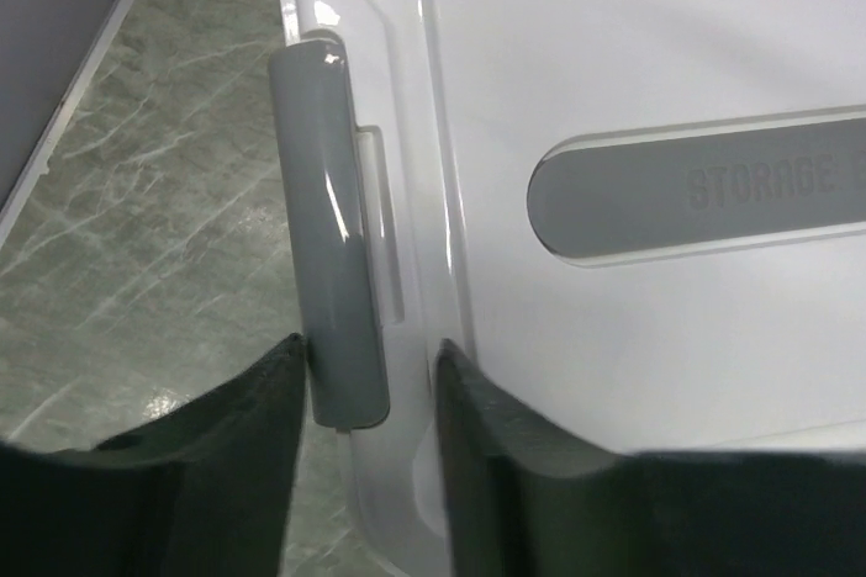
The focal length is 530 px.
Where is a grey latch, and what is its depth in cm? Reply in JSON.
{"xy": [309, 64], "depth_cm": 13.6}
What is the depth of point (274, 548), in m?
0.101
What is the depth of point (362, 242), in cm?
13.8
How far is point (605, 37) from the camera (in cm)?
14.8
